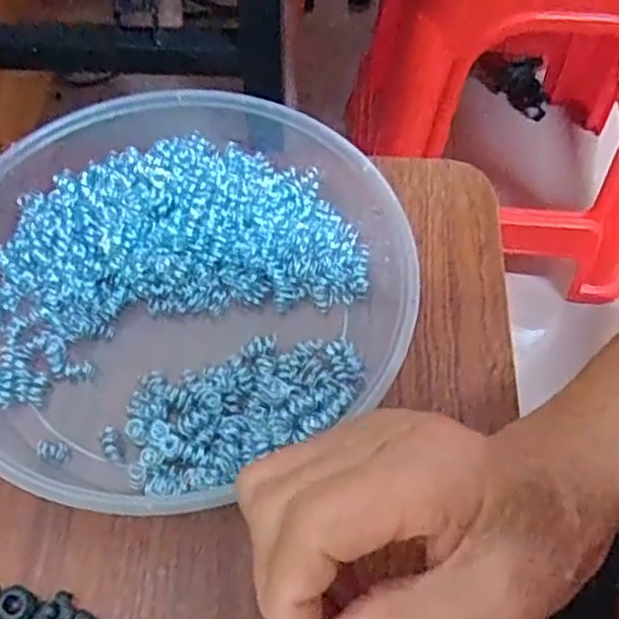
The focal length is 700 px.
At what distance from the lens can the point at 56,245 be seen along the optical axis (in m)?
0.348

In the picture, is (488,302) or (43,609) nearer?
(43,609)

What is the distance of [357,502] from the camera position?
189mm

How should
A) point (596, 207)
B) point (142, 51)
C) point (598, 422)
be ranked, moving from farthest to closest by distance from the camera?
point (596, 207) → point (142, 51) → point (598, 422)

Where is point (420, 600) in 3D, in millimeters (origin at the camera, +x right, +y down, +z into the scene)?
(30, 80, 197)

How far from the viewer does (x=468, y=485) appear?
191 millimetres

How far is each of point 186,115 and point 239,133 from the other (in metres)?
0.032

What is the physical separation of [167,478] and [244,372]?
0.061m

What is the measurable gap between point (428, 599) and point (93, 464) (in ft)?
0.584

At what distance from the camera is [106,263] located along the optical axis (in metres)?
0.346

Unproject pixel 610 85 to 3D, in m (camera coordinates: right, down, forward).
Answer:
(0.544, -0.406, 1.309)

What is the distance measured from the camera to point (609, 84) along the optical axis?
1310 millimetres

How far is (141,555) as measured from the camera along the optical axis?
29.7 centimetres

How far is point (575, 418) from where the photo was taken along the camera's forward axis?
252mm

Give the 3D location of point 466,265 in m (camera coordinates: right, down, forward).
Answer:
(0.083, -0.024, 0.379)

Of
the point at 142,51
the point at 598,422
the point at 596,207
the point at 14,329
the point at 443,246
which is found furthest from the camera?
the point at 596,207

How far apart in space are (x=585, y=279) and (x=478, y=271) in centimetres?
75.9

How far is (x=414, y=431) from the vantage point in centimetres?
20.3

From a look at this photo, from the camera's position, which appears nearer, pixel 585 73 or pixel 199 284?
pixel 199 284

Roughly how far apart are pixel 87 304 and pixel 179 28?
267 millimetres

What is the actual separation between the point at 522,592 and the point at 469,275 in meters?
0.206

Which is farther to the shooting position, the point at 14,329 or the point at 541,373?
the point at 541,373

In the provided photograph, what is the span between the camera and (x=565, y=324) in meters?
1.074
